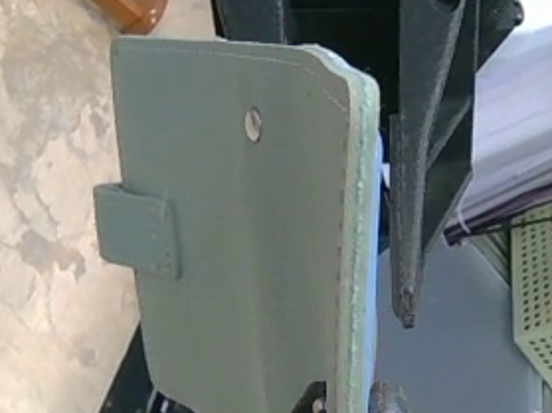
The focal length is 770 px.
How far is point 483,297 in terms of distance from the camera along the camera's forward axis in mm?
997

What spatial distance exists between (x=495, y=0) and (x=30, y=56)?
1.210ft

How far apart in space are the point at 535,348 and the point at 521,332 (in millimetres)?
29

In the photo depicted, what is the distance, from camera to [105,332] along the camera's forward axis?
0.533 metres

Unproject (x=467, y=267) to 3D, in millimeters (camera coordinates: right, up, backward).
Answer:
(254, -81, -993)

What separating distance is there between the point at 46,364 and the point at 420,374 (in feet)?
1.405

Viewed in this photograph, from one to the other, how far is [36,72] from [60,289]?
16.4 centimetres

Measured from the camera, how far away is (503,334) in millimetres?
993

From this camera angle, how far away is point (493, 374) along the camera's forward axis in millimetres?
925

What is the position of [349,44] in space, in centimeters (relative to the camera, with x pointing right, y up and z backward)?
(2.0, 4.3, -20.9)

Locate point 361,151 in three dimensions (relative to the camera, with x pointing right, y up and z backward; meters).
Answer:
(0.013, 0.008, -0.118)

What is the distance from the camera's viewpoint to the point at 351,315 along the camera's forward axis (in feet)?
0.382

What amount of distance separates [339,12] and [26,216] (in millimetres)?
369

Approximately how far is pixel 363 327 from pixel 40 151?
47.6 cm

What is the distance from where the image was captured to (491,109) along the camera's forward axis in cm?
53.8

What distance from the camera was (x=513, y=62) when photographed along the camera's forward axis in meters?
0.381

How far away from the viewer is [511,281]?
105.7 centimetres

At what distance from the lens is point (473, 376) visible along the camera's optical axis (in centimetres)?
88.3

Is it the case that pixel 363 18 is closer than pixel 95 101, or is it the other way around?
pixel 363 18
